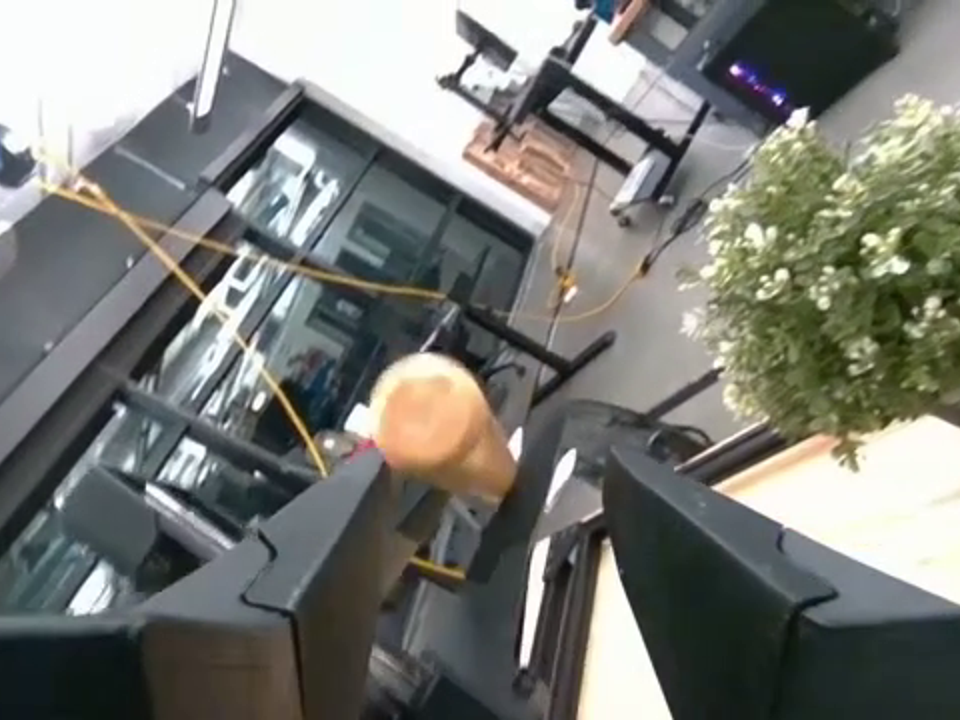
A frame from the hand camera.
### Please state the horizontal and vertical adjustment that aligns the gripper's axis with the bushy potted plant. Answer in millimetres. Roughly is fine.
I'd say 180 mm right and 7 mm up.

### Along the gripper's pointing direction, would the bushy potted plant lie beyond a 300 mm advance? (Y/N)
N.

